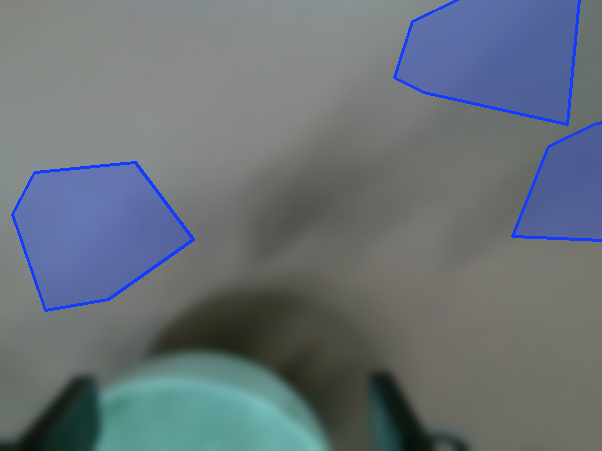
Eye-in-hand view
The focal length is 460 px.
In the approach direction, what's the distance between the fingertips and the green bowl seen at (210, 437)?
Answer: 6.4 centimetres.
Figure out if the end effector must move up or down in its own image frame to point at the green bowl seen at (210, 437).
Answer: Down.
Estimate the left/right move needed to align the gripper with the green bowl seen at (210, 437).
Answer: Left 1.7 centimetres.
